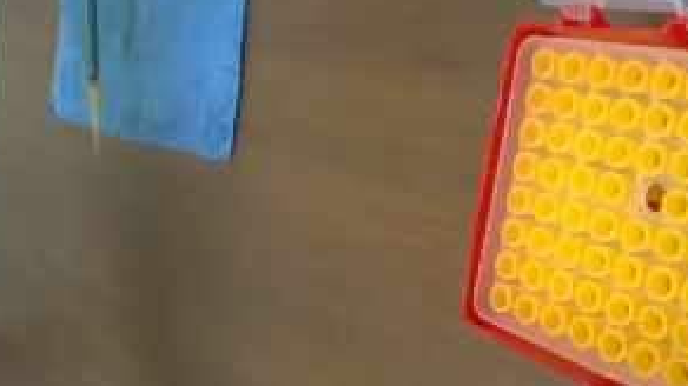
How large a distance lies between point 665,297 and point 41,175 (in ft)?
2.067

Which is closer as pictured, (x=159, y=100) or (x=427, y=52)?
(x=427, y=52)

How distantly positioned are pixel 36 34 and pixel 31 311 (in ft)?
0.795

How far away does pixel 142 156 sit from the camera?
21.09 inches

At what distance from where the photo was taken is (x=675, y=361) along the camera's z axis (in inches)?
6.36

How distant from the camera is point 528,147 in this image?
0.656 feet

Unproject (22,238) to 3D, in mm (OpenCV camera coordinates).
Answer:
(-284, 41, 739)

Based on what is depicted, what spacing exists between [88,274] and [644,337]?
50.7 centimetres

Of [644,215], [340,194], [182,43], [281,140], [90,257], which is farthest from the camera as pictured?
[90,257]

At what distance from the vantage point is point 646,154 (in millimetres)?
172

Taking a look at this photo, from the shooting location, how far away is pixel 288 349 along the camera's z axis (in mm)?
391

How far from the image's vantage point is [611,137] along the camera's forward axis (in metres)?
0.179

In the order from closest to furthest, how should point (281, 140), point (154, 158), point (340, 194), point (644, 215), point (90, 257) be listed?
point (644, 215)
point (340, 194)
point (281, 140)
point (154, 158)
point (90, 257)

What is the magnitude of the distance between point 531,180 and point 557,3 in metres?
0.047

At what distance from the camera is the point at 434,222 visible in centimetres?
30.9

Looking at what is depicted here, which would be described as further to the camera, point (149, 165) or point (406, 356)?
point (149, 165)

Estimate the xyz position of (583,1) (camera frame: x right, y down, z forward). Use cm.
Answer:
(6.0, -4.8, 18.5)

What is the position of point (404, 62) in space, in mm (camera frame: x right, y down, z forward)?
(26, -55, 326)

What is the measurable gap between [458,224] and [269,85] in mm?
156

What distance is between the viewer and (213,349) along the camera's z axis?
17.81 inches

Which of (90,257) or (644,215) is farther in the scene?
(90,257)

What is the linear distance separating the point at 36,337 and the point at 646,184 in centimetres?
63.0

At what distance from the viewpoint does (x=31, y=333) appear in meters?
0.708
